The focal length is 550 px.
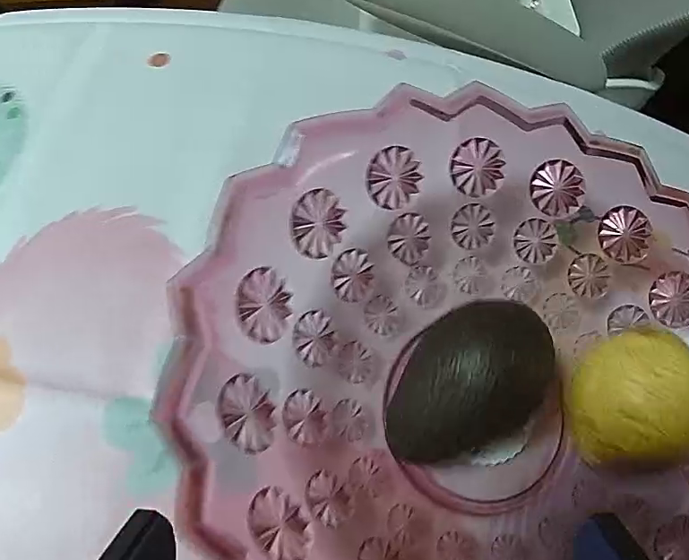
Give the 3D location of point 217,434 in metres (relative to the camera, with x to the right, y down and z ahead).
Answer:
(-0.044, 0.051, 0.179)

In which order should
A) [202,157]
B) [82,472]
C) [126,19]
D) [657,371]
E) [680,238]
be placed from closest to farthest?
[657,371]
[82,472]
[680,238]
[202,157]
[126,19]

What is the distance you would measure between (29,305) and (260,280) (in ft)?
0.42

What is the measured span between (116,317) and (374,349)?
125 mm

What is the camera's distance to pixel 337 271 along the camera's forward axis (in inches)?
9.53

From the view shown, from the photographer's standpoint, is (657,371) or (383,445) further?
(383,445)

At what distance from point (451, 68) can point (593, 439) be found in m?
0.25

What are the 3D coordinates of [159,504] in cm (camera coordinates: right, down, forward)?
(-8.3, 9.6, 21.8)

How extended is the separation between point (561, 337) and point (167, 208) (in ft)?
0.71

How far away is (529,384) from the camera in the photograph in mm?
212

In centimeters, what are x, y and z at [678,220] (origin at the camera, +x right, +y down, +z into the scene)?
(17.0, -3.7, 24.6)

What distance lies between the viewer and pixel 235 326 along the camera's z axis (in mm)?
202

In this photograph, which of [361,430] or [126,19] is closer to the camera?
[361,430]

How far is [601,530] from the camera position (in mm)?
93

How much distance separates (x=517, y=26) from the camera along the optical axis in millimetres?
361

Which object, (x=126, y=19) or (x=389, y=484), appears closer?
(x=389, y=484)

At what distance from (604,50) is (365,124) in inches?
13.56

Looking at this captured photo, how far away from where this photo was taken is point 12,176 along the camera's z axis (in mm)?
272

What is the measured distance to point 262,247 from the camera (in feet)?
0.70

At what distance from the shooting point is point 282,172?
0.22m

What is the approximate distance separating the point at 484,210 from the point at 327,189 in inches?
3.28

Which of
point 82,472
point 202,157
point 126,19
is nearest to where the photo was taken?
point 82,472

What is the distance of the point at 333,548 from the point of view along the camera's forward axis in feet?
0.62
